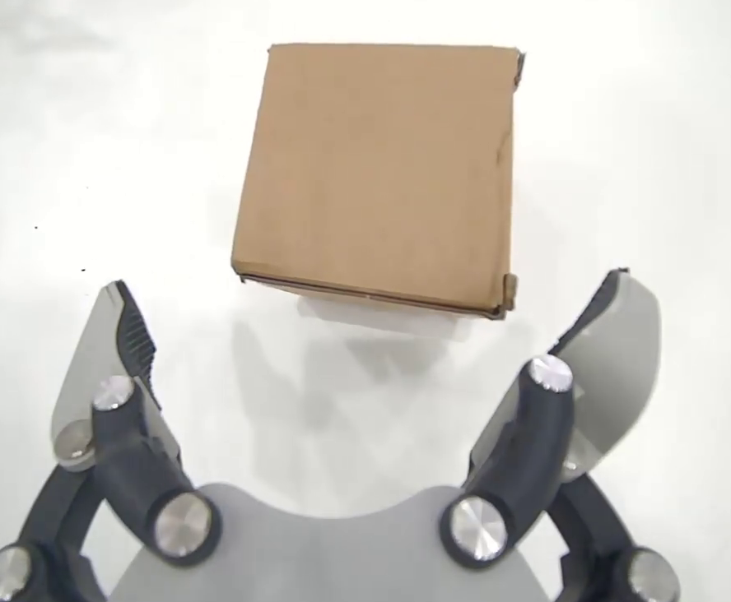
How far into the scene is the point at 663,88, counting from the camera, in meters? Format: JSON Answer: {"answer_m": 0.186}
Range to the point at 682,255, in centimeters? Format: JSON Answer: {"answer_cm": 18.1}
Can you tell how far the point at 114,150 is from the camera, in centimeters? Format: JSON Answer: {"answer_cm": 21.4}
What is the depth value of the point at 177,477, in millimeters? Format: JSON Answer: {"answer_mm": 69}
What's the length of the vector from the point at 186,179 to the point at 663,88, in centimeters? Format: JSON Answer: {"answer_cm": 25.8}
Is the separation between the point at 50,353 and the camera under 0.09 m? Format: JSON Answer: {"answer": false}
